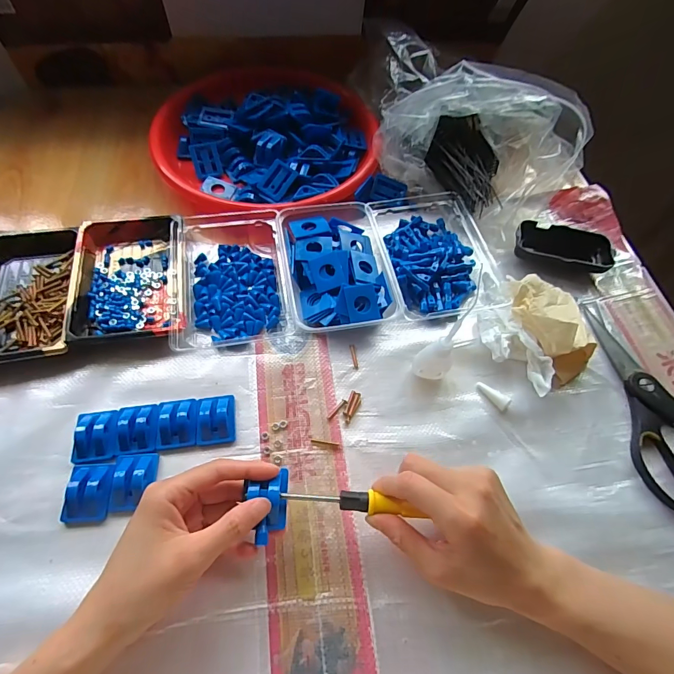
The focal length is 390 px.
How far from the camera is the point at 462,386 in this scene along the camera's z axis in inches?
15.63

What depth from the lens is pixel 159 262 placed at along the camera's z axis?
1.478 feet

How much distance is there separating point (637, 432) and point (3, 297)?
2.142 feet

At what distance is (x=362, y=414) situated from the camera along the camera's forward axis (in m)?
0.38

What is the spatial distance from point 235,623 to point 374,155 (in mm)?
522

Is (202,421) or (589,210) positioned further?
(589,210)

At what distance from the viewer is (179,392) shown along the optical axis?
379 mm

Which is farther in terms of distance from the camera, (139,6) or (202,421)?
(139,6)

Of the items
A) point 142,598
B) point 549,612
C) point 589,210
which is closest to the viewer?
point 142,598

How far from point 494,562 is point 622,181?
4.199ft

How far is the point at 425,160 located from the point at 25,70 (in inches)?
24.26

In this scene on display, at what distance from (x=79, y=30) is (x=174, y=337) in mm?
533

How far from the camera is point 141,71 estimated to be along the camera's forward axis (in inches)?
24.27

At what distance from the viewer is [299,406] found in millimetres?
374

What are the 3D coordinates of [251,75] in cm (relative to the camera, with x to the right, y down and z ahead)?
(-14.5, -44.5, 67.2)

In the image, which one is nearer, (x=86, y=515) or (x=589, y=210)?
(x=86, y=515)

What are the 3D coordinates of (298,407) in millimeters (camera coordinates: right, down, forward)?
(-37, 67, 373)

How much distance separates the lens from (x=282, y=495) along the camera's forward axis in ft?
0.97

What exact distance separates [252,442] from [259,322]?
0.411ft

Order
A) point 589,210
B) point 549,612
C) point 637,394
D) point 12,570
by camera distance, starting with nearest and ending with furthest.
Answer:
point 549,612, point 12,570, point 637,394, point 589,210

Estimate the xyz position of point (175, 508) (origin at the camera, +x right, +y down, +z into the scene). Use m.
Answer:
(-0.112, 0.118, 0.272)

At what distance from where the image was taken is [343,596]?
0.986 ft

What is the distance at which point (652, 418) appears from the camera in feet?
1.24
